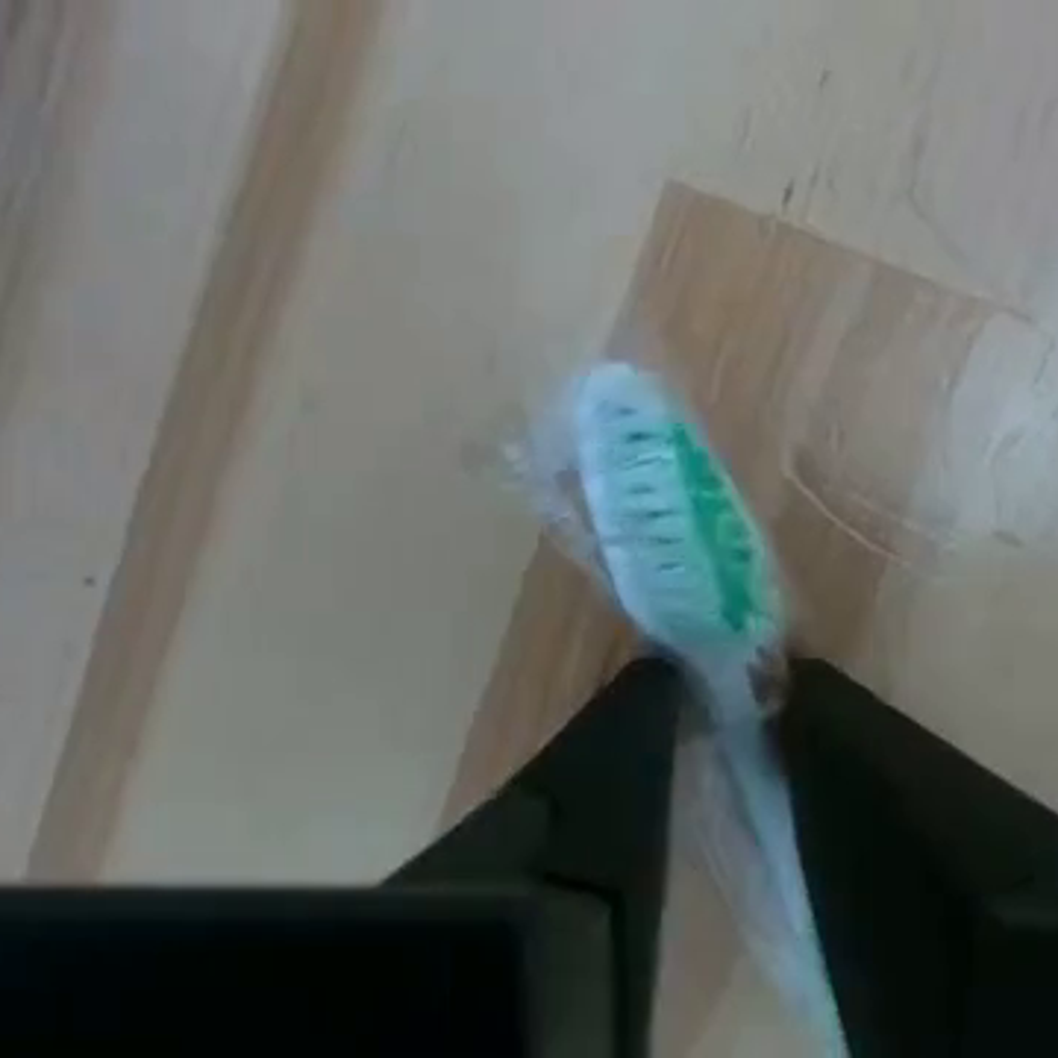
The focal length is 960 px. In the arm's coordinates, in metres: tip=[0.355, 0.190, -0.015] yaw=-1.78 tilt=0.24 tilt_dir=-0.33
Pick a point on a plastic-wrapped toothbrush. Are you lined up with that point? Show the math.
Plastic-wrapped toothbrush: at (683, 530)
Spot straight below the gripper: (729, 694)
Offset right in the image ≈ -0.007 m
Offset up in the image ≈ 0.020 m
Image right, in the arm's axes = (cos(yaw), sin(yaw)) = (cos(-1.78), sin(-1.78)) = (-0.208, -0.978)
Image up, in the arm's axes = (-sin(yaw), cos(yaw)) = (0.978, -0.208)
Move = offset right · image right + offset up · image up = -0.007 · (-0.208, -0.978) + 0.020 · (0.978, -0.208) = (0.021, 0.003) m
Goal = tip + move = (0.355, 0.190) + (0.021, 0.003) = (0.376, 0.193) m
Distance to move = √(0.021² + 0.003²) = 0.021 m
Lined up (within 0.02 m)? 0.021 ≥ 0.02, so no
